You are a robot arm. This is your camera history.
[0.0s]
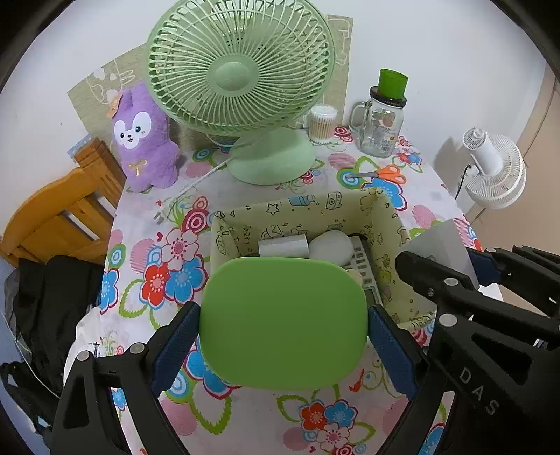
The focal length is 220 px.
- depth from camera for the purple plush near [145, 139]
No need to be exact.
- The purple plush near [145, 139] appears at a camera distance of 29 centimetres.
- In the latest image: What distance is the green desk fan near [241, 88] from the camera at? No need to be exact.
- Seen from the camera, the green desk fan near [241, 88] lies at a depth of 17 centimetres.
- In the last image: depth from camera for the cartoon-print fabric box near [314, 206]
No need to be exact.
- From the look of it, the cartoon-print fabric box near [314, 206] is 22 centimetres from the camera.
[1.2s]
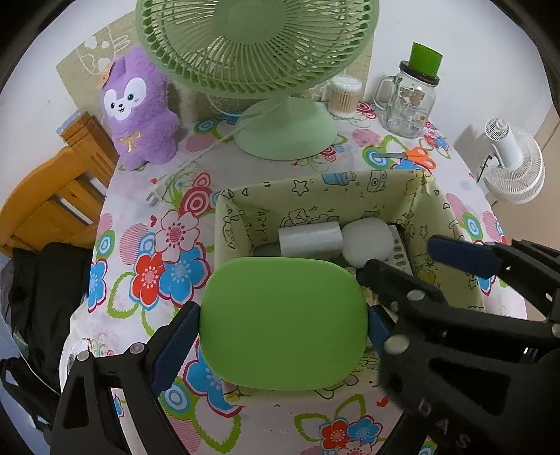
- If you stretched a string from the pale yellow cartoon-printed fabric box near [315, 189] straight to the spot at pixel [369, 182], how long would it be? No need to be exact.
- The distance from the pale yellow cartoon-printed fabric box near [315, 189] to the spot at pixel [369, 182] is 5 centimetres.
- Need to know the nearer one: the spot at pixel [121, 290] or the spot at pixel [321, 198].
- The spot at pixel [121, 290] and the spot at pixel [321, 198] differ in depth, and the closer of them is the spot at pixel [321, 198].
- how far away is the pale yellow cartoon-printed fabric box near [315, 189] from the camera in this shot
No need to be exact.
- Looking through the camera, the pale yellow cartoon-printed fabric box near [315, 189] is about 16 centimetres away.
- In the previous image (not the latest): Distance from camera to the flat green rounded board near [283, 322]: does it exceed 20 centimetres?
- nope
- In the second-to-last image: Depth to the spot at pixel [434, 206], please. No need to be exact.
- Seen from the camera, the spot at pixel [434, 206] lies at a depth of 33 centimetres.
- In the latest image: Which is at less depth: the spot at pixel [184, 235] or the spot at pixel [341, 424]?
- Between the spot at pixel [184, 235] and the spot at pixel [341, 424], the one that comes first in depth is the spot at pixel [341, 424].
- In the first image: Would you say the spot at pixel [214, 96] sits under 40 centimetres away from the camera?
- yep
